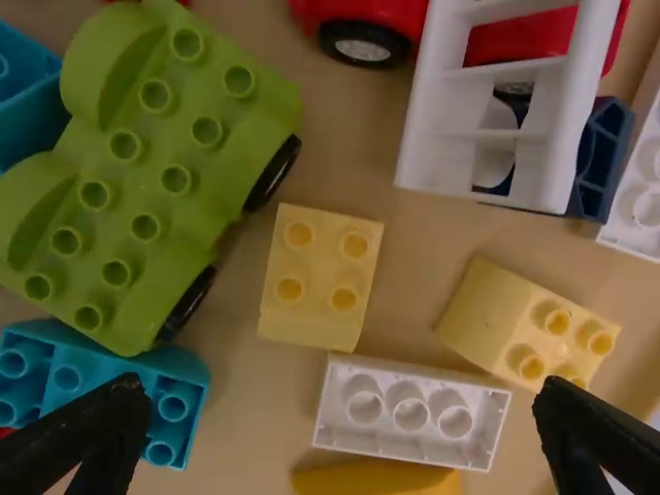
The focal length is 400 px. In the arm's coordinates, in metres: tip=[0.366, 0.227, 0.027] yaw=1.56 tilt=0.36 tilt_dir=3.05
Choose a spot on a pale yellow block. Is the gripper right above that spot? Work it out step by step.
Pale yellow block: at (322, 276)
Spot straight below the gripper: (337, 348)
Offset right in the picture: about -0.004 m
Offset up in the picture: about 0.024 m
Picture right, in the arm's axes = (cos(yaw), sin(yaw)) = (cos(1.56), sin(1.56)) = (0.011, 1.000)
Picture up, in the arm's axes = (-sin(yaw), cos(yaw)) = (-1.000, 0.011)
Move = offset right * picture right + offset up * picture up = -0.004 * (0.011, 1.000) + 0.024 * (-1.000, 0.011) = (-0.024, -0.004) m
Goal = tip + move = (0.366, 0.227) + (-0.024, -0.004) = (0.342, 0.223) m
Length of the move = sqrt((-0.024)^2 + (-0.004)^2) = 0.024 m
Lined up (within 0.02 m)? 0.024 >= 0.02, so no
